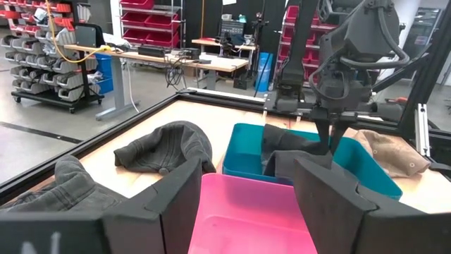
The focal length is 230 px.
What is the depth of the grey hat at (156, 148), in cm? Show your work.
Real size ≈ 17.4 cm
Opposite edges: (114, 151), (210, 146)
Size in the image = √((210 − 114)² + (151 − 146)²) = 96 px
Distance = focal length × real size ÷ size in the image = 230 × 17.4 ÷ 96 = 41.7 cm
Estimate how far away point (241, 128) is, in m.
0.51
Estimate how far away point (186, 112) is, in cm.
72.3
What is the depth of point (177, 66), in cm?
225.1
